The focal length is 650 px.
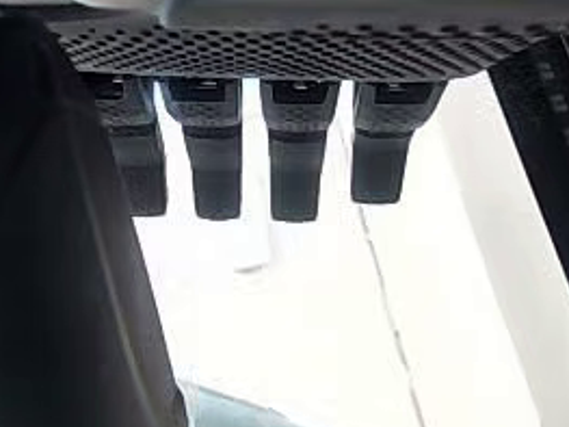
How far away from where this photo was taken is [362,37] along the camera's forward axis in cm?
7.4

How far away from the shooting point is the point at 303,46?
77 mm

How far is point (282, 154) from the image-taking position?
0.529 feet

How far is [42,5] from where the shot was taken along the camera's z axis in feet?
0.20

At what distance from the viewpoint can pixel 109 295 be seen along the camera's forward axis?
0.06m

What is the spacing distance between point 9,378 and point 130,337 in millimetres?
15

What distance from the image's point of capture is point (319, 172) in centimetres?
17.2

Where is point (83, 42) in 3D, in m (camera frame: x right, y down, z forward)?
(-0.024, -0.020, 0.075)

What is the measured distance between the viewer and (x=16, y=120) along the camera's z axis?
0.05 metres

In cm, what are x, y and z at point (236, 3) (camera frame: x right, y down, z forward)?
(-0.4, -1.9, 5.8)

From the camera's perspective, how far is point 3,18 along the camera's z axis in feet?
0.17

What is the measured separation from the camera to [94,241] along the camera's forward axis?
0.06 m

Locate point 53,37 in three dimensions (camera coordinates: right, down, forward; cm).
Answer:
(-2.1, -1.6, 5.8)
